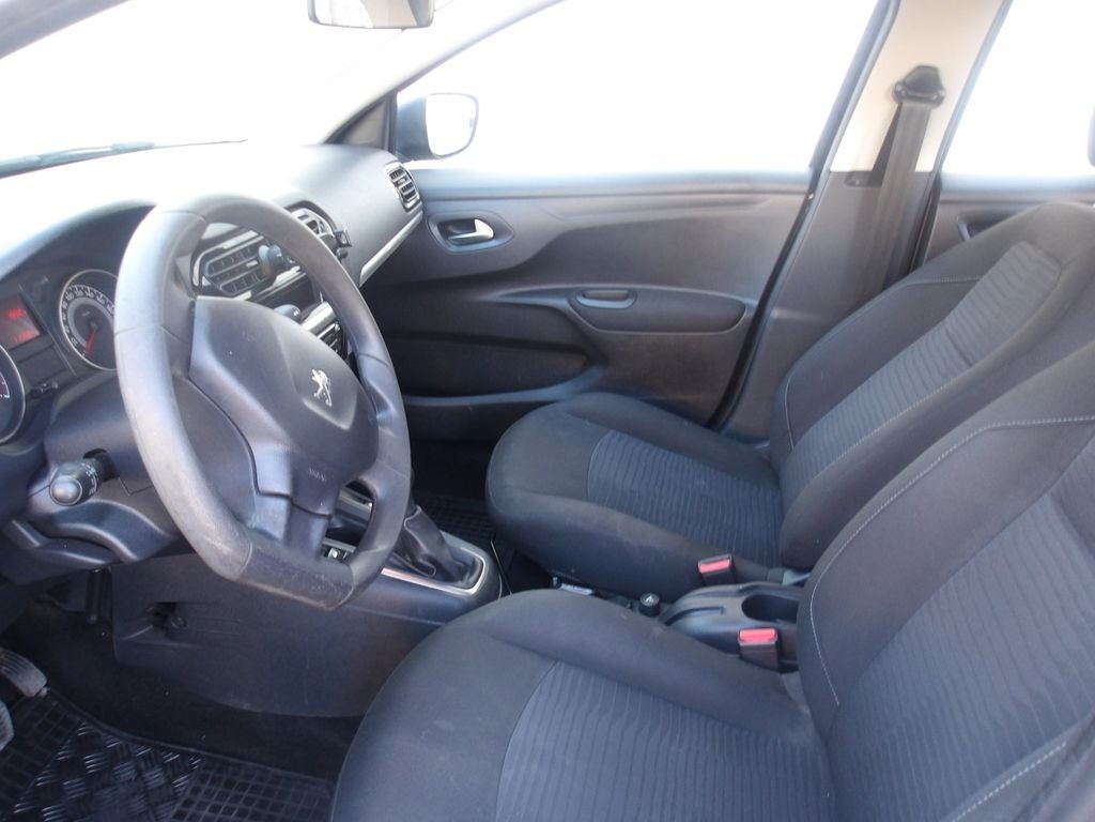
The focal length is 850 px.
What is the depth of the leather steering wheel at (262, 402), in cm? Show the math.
Edges: (199, 194), (329, 609)
True span ≈ 39.2 cm
Apparent span = √((329 − 199)² + (609 − 194)²) = 435 px
Depth = focal length × true span / apparent span = 850 × 39.2 / 435 = 76.6 cm
